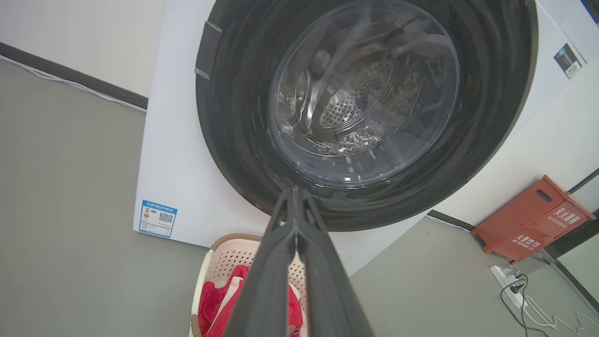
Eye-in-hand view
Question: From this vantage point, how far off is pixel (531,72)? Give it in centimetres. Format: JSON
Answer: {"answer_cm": 31.3}

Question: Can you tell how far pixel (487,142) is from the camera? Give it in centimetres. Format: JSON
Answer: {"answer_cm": 39.9}

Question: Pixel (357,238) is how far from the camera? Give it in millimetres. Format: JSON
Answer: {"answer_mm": 579}

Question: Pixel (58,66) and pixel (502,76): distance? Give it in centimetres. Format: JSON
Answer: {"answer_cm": 151.1}

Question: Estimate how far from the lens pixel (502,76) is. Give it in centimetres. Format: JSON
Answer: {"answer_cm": 32.9}

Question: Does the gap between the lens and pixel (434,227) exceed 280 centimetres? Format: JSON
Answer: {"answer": false}

